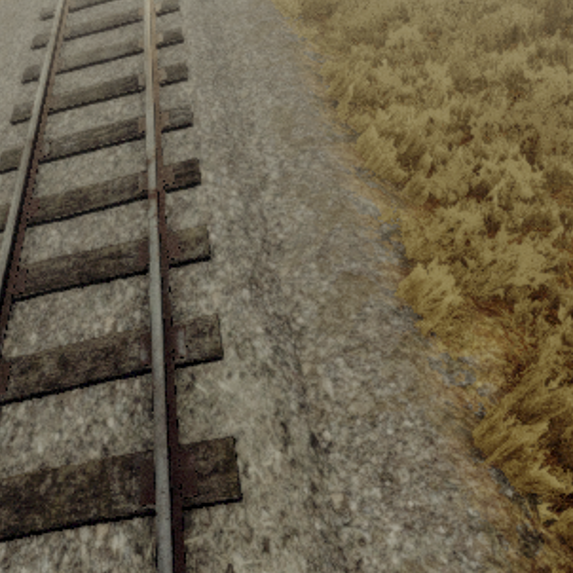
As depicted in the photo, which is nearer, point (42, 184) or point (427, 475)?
point (427, 475)

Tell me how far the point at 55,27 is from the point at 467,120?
632 centimetres

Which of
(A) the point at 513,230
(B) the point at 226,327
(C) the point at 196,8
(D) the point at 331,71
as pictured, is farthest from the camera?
(C) the point at 196,8

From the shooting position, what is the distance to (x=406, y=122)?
22.4ft

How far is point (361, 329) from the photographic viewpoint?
5116 millimetres

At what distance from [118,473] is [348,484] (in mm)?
1570

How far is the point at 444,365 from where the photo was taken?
16.5ft

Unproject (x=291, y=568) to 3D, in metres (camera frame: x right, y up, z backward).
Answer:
(-0.01, -1.65, -3.97)

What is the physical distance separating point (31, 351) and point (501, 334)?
154 inches

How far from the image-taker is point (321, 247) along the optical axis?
5.71 metres

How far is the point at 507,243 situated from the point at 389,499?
252 centimetres

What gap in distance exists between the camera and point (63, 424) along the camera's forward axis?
470 centimetres

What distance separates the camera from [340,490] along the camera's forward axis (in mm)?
4364

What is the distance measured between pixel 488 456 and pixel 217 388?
1.91 meters

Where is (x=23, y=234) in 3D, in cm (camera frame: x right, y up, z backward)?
(-277, 55, -604)

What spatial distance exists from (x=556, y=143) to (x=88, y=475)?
5439 mm

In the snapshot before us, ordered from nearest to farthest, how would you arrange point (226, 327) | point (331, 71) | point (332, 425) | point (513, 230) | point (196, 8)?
point (332, 425) < point (226, 327) < point (513, 230) < point (331, 71) < point (196, 8)

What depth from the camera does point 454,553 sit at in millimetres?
4083

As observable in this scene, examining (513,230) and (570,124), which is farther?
(570,124)

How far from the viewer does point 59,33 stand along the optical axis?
29.4 ft

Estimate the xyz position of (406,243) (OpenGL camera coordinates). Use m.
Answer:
(1.05, 0.42, -5.72)

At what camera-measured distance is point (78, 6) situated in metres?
9.59
